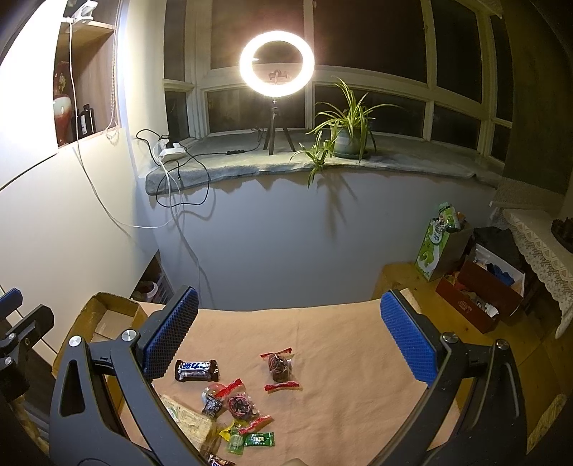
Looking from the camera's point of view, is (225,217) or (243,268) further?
(243,268)

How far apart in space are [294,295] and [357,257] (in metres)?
0.33

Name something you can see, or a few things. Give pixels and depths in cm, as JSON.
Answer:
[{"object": "red-wrapped dark sweet", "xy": [280, 366], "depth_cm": 29.8}]

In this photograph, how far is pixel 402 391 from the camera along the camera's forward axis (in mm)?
253

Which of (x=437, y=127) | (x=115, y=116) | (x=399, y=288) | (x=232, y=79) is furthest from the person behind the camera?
(x=437, y=127)

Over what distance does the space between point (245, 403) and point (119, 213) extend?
65.7cm

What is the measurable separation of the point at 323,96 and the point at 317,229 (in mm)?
945

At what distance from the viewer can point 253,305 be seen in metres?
0.99

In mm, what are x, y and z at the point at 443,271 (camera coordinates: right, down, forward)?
(666, 191, 758)

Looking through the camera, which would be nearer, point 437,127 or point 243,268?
point 243,268

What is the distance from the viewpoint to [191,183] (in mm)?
675

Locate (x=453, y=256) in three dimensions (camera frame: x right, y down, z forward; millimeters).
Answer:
(693, 124, 726)

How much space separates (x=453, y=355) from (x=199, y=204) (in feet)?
2.54

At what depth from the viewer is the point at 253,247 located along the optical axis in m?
0.81

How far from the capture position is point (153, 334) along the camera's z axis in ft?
0.22

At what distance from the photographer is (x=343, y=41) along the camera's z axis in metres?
1.00

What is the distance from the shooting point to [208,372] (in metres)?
0.29

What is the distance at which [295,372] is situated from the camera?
0.31m
